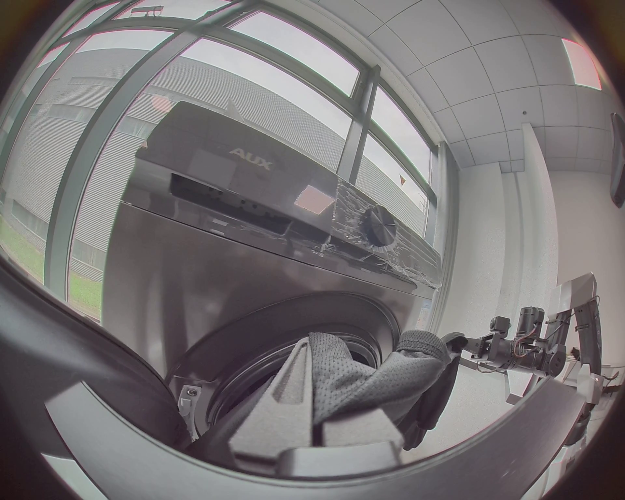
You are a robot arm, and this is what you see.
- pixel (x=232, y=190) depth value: 13.6 centimetres
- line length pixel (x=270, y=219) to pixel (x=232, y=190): 4.5 centimetres
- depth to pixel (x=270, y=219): 16.4 centimetres
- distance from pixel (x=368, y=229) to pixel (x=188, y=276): 21.8 centimetres
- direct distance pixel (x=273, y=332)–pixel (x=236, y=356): 5.2 centimetres
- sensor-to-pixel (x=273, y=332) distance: 18.3 centimetres
